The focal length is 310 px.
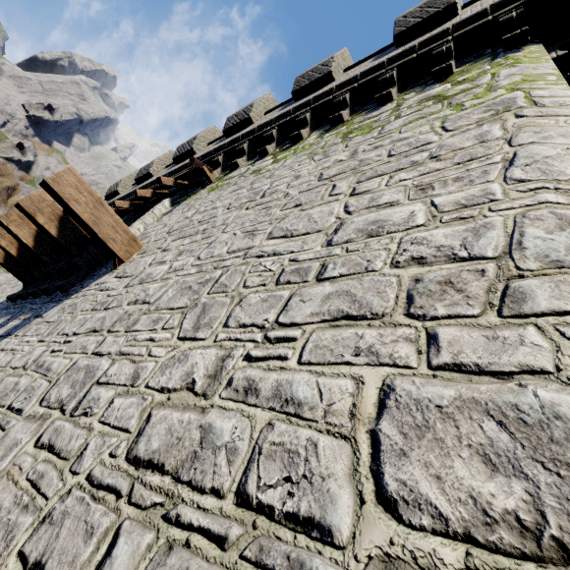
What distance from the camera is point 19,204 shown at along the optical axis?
20.3 feet

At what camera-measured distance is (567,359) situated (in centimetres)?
119

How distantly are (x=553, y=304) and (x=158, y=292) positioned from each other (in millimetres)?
3800

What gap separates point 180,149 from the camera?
12465 mm

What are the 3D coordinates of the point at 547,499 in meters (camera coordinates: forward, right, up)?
(0.95, 0.80, -0.65)

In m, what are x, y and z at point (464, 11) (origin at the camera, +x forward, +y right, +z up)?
(6.48, 3.88, 5.92)

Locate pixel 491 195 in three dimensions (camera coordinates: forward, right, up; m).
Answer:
(2.16, 1.47, 0.64)

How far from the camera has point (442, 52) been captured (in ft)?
17.2

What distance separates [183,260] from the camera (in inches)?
175

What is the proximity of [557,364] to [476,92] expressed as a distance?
4.05 meters

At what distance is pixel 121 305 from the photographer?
14.1 feet

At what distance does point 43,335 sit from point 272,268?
167 inches

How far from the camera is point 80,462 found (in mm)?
2220

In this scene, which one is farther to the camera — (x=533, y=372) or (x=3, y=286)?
(x=3, y=286)

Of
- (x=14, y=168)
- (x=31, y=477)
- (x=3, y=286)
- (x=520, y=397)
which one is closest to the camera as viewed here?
(x=520, y=397)

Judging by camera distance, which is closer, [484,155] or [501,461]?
[501,461]

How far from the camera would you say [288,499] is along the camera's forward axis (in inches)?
52.8

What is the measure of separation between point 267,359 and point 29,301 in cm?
842

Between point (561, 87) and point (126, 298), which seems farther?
point (126, 298)

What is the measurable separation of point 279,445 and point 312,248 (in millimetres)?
1763

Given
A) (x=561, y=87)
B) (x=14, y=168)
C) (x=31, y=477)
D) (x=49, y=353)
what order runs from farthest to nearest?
(x=14, y=168)
(x=49, y=353)
(x=561, y=87)
(x=31, y=477)

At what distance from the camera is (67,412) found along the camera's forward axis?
2.83 m

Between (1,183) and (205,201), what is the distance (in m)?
76.6
